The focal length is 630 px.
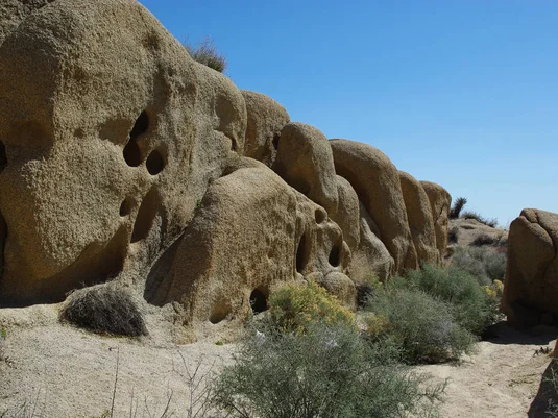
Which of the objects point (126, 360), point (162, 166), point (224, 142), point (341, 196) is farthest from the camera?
point (341, 196)

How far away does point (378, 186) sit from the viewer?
13605mm

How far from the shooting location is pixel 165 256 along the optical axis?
7693 millimetres

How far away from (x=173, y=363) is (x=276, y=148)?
6.15m

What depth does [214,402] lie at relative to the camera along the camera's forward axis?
16.8 feet

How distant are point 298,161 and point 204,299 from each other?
4422mm

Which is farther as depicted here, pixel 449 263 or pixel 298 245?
pixel 449 263

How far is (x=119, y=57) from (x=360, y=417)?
4.51 metres

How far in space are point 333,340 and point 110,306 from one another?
255 cm

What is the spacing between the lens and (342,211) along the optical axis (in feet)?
40.0

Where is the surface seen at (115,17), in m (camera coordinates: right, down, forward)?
(-1.76, -2.07, 6.79)

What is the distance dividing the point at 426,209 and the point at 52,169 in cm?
1123

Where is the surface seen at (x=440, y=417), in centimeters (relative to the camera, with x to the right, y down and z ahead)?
(146, 188, 564)

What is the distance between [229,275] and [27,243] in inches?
103

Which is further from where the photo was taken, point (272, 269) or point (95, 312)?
point (272, 269)

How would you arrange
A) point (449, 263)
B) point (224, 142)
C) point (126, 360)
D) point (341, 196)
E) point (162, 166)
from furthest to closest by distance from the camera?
point (449, 263) → point (341, 196) → point (224, 142) → point (162, 166) → point (126, 360)

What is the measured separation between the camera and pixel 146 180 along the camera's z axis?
7399mm

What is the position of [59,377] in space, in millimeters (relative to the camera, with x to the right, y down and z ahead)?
(-1707, 1317, 4921)

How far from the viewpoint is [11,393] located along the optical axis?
4.54 metres

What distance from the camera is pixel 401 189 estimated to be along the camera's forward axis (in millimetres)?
14795

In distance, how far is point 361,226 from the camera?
13144 millimetres

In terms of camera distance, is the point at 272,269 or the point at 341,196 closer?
the point at 272,269

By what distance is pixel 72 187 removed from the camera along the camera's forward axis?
6.24 m
